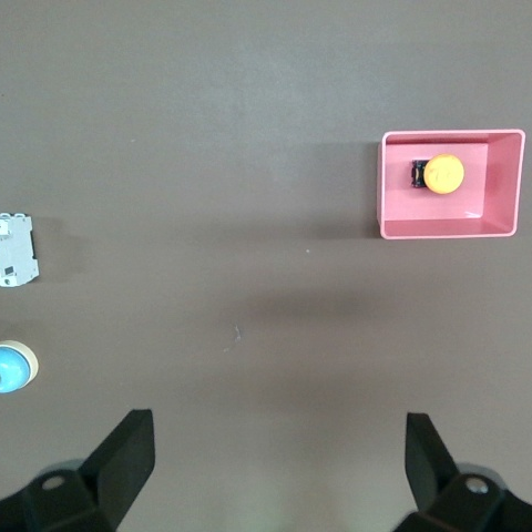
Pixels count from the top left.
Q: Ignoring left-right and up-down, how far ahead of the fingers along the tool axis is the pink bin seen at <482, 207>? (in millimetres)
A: 359 mm
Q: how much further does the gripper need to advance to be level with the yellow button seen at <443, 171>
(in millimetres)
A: 271 mm
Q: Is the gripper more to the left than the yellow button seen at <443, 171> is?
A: Yes
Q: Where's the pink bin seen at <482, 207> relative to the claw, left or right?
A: Right
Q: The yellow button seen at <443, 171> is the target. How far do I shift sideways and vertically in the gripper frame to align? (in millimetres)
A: Right by 143 mm / up by 124 mm
